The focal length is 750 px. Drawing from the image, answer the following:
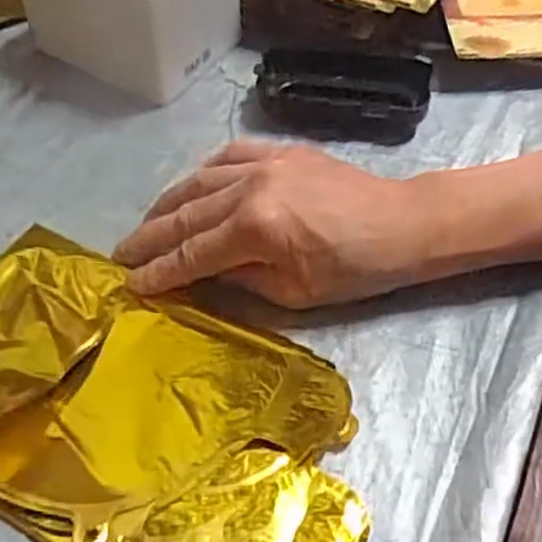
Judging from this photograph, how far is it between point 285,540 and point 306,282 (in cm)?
11.7

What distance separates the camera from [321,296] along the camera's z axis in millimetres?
369

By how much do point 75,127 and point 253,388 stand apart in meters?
0.231

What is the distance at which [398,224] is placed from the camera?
35.8cm

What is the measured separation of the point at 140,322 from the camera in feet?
1.251

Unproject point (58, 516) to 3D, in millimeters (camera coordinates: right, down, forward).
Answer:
(-90, 104, 322)

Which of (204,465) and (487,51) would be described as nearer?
(204,465)

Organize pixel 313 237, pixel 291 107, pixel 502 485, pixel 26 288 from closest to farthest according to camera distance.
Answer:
pixel 502 485, pixel 313 237, pixel 26 288, pixel 291 107

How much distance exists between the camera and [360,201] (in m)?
0.361

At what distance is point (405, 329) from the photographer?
380 mm

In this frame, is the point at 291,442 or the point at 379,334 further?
the point at 379,334

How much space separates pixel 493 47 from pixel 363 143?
0.366 feet

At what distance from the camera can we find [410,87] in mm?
481

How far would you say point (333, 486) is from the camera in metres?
0.330

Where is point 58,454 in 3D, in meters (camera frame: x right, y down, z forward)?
(-0.095, 0.082, 0.340)

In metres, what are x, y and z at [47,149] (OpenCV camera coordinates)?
(-0.140, -0.076, 0.475)

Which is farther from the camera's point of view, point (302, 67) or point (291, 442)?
point (302, 67)

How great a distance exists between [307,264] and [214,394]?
75 mm

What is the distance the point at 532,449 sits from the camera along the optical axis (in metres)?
0.326

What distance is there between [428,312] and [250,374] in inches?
3.90

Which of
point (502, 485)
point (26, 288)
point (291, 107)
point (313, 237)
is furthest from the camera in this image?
point (291, 107)

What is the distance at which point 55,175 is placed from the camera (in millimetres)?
462

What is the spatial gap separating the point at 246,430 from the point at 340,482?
48 millimetres
